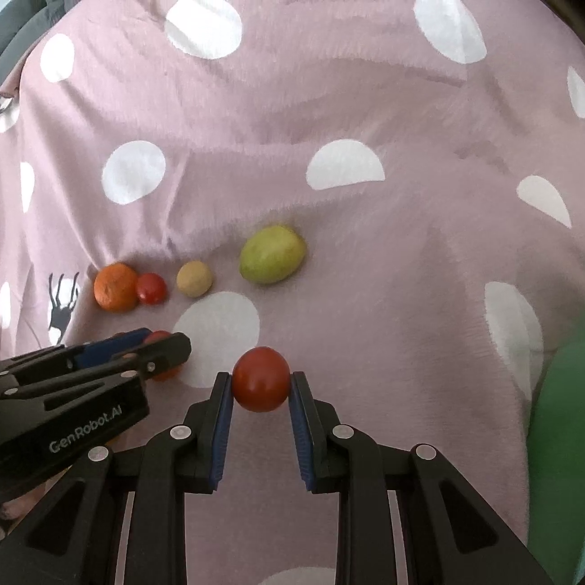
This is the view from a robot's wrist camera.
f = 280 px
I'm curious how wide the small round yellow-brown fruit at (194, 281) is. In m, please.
0.027 metres.

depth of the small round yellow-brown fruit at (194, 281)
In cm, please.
19.1 centimetres.

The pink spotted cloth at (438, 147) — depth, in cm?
17.4 centimetres.

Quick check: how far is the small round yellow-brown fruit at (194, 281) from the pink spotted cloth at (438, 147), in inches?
9.2 inches.

